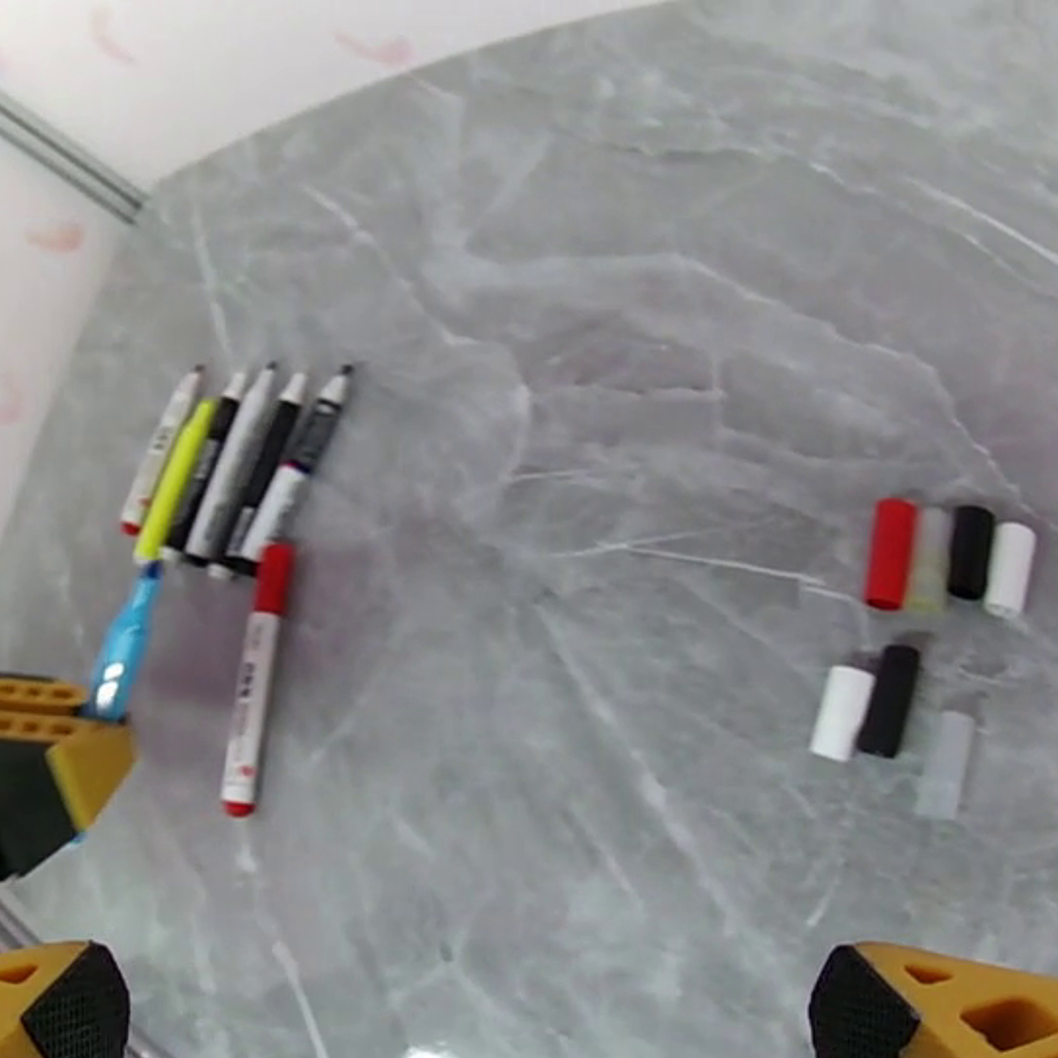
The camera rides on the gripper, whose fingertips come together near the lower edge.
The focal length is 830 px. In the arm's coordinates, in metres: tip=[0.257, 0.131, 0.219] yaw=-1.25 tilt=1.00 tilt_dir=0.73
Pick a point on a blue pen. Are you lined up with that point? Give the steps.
Blue pen: pixel (121, 654)
Spot straight below the gripper: (790, 935)
Error right in the picture ≈ -0.196 m
Error up in the picture ≈ 0.103 m
Picture right, in the arm's axes = (cos(yaw), sin(yaw)) = (cos(-1.25), sin(-1.25)) = (0.315, -0.949)
Picture up, in the arm's axes = (-sin(yaw), cos(yaw)) = (0.949, 0.315)
Move = error right × picture right + error up × picture up = -0.196 × (0.315, -0.949) + 0.103 × (0.949, 0.315) = (0.036, 0.218) m
Target = tip + move = (0.257, 0.131) + (0.036, 0.218) = (0.293, 0.349) m
Length of the move = √(0.036² + 0.218²) = 0.221 m
Lined up (within 0.02 m)? 0.221 ≥ 0.02, so no
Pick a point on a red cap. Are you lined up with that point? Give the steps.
Red cap: pixel (279, 557)
Spot straight below the gripper: (790, 935)
Error right in the picture ≈ -0.238 m
Error up in the picture ≈ 0.202 m
Picture right, in the arm's axes = (cos(yaw), sin(yaw)) = (cos(-1.25), sin(-1.25)) = (0.315, -0.949)
Picture up, in the arm's axes = (-sin(yaw), cos(yaw)) = (0.949, 0.315)
Move = error right × picture right + error up × picture up = -0.238 × (0.315, -0.949) + 0.202 × (0.949, 0.315) = (0.117, 0.289) m
Target = tip + move = (0.257, 0.131) + (0.117, 0.289) = (0.374, 0.420) m
Length of the move = √(0.117² + 0.289²) = 0.312 m
Lined up (within 0.02 m)? 0.312 ≥ 0.02, so no
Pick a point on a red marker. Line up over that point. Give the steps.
Red marker: pixel (240, 778)
Spot straight below the gripper: (790, 935)
Error right in the picture ≈ -0.259 m
Error up in the picture ≈ 0.085 m
Picture right, in the arm's axes = (cos(yaw), sin(yaw)) = (cos(-1.25), sin(-1.25)) = (0.315, -0.949)
Picture up, in the arm's axes = (-sin(yaw), cos(yaw)) = (0.949, 0.315)
Move = error right × picture right + error up × picture up = -0.259 × (0.315, -0.949) + 0.085 × (0.949, 0.315) = (-0.001, 0.273) m
Target = tip + move = (0.257, 0.131) + (-0.001, 0.273) = (0.256, 0.404) m
Length of the move = √((-0.001)² + 0.273²) = 0.273 m
Already lined up (within 0.02 m)? 0.273 ≥ 0.02, so no
